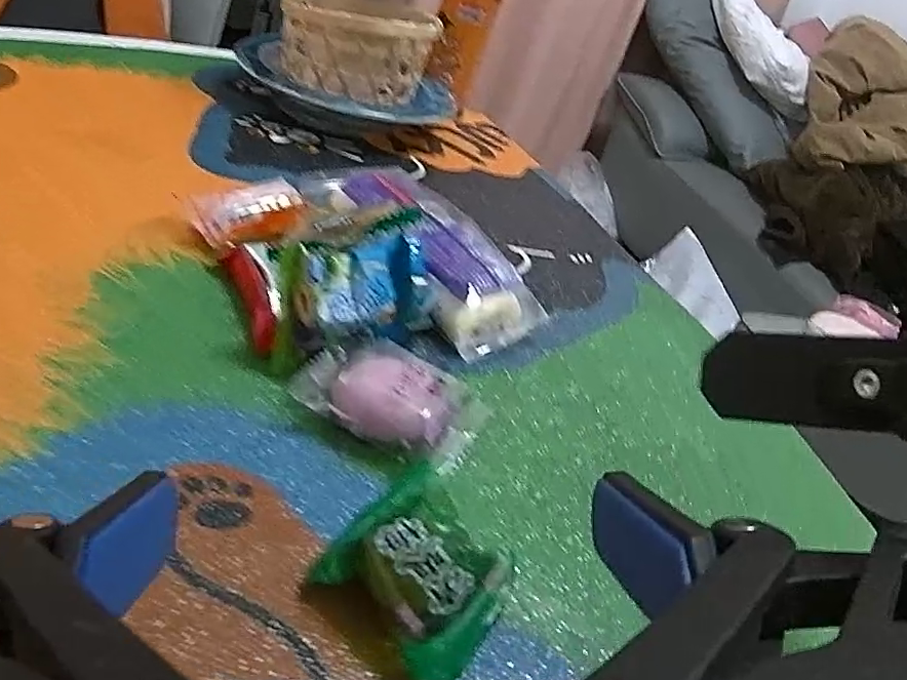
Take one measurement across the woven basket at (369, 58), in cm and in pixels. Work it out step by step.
Physical size ≈ 10.0 cm
Edge pixels: (283, 33), (426, 65)
Size in the image = √((426 - 283)² + (65 - 33)²) = 147 px
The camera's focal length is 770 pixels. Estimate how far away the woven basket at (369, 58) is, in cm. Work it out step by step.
Depth = focal length · physical size / size in the image = 770 · 10.0 / 147 = 52.4 cm
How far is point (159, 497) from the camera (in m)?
0.13
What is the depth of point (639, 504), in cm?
11.9
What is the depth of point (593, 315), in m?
0.40
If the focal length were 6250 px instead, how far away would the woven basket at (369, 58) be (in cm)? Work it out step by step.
Depth = focal length · physical size / size in the image = 6250 · 10.0 / 147 = 425.2 cm
